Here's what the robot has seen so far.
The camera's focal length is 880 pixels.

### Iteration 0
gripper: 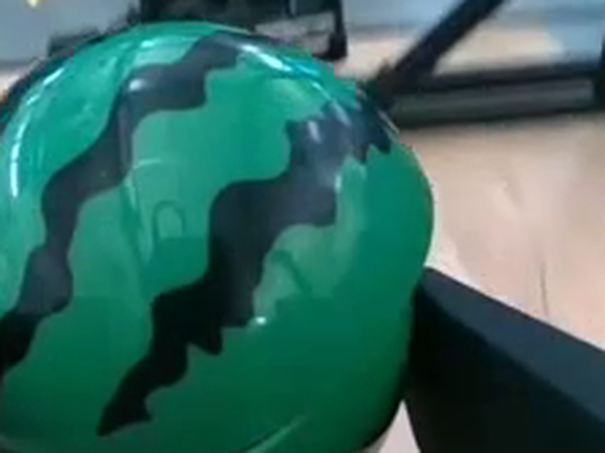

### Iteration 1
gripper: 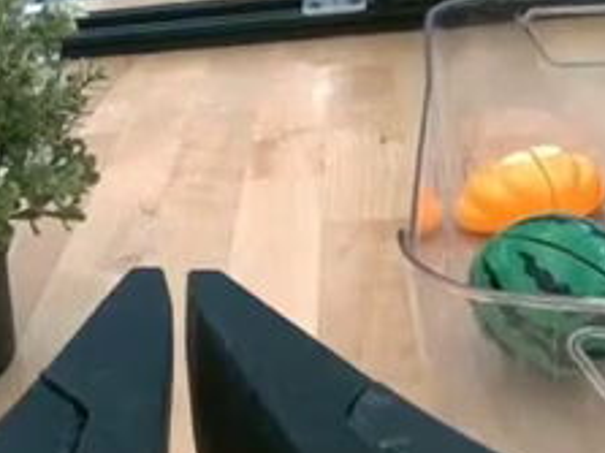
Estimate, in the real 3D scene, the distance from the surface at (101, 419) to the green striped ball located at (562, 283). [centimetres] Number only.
30.4
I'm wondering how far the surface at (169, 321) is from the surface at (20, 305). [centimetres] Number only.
37.3
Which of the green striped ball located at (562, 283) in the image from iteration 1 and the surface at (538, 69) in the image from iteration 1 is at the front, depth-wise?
green striped ball located at (562, 283) in the image from iteration 1
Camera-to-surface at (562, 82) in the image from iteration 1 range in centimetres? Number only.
58.9
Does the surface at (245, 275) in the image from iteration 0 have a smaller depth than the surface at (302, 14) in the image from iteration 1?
yes
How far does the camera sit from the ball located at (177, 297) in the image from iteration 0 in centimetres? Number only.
8.5
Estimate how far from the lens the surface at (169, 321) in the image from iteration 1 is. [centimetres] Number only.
9.1
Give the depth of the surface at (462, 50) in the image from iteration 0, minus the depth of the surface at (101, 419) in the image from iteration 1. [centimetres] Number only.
82.3
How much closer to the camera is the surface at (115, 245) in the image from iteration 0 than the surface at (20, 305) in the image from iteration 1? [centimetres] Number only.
35.4
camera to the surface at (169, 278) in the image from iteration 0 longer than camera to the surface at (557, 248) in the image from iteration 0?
no
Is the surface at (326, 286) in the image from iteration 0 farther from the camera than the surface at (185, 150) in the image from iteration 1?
no
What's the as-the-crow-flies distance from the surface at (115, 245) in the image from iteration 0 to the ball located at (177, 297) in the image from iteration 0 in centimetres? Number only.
0.8
